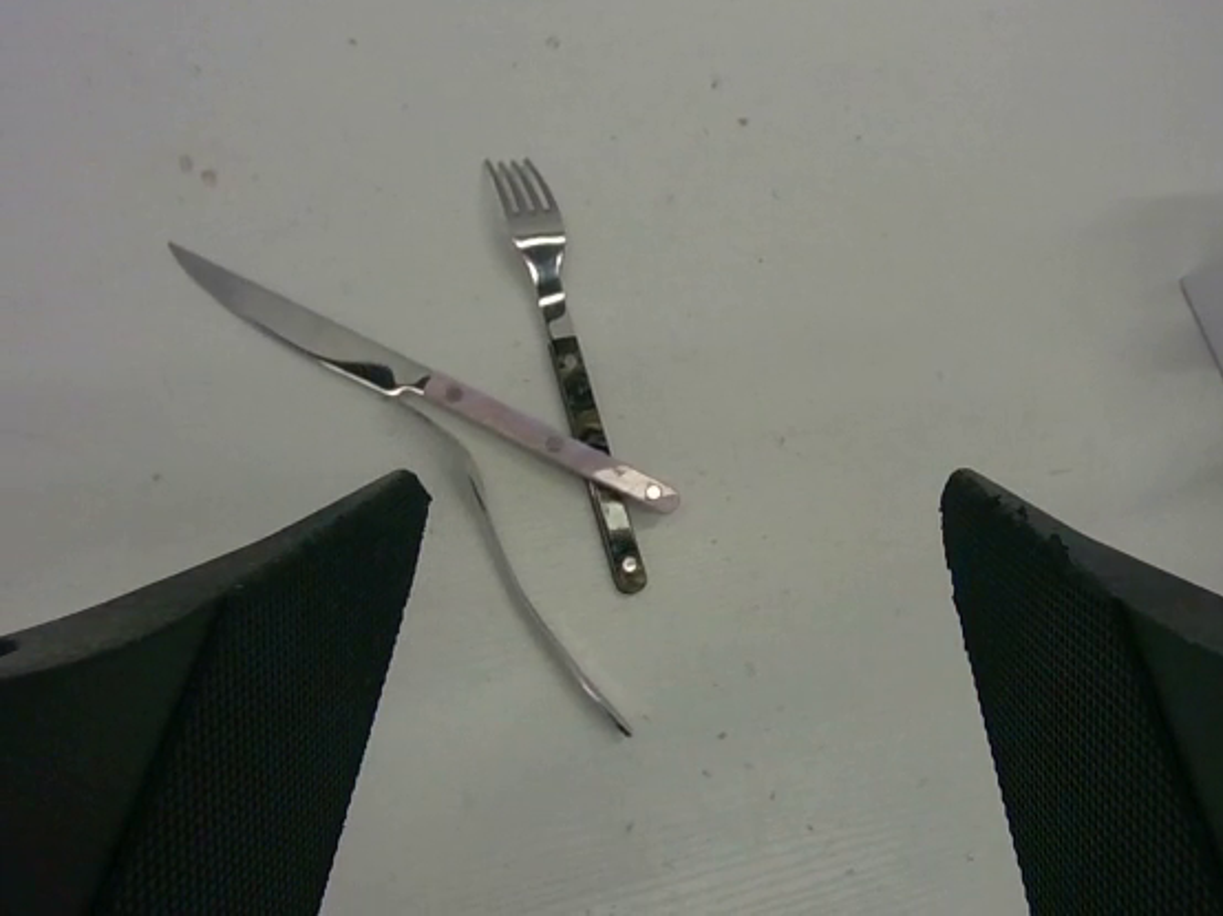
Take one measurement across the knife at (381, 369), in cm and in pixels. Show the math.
Actual span ≈ 22.1 cm
Opposite edges: (187, 275), (672, 509)
Span in pixels = sqrt((672 - 187)^2 + (509 - 275)^2) = 538 px
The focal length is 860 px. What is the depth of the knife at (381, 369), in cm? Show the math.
Distance from the camera = focal length * actual span / span in pixels = 860 * 22.1 / 538 = 35.3 cm
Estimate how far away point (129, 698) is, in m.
0.08
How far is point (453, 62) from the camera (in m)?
0.42
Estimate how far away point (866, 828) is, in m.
0.36
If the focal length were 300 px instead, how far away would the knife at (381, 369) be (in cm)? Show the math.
Distance from the camera = focal length * actual span / span in pixels = 300 * 22.1 / 538 = 12.3 cm
